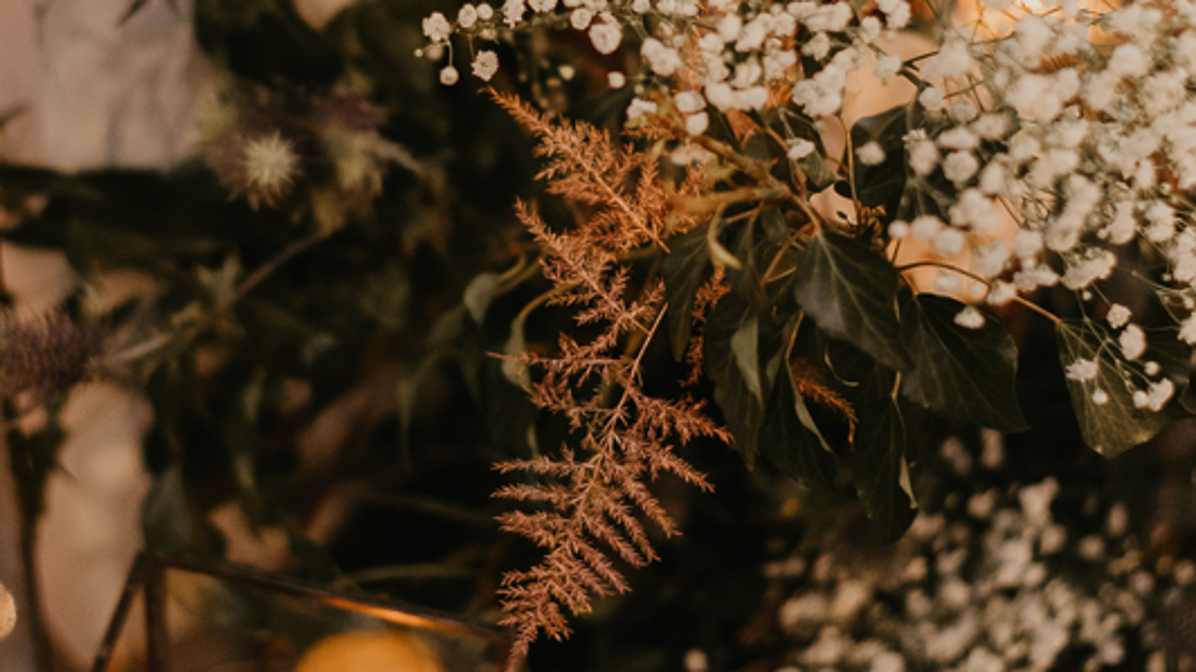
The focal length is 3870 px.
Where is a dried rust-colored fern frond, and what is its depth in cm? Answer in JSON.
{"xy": [596, 385], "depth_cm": 120.7}
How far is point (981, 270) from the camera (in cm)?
105.2
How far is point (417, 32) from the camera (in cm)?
126.1
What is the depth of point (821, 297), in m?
1.071
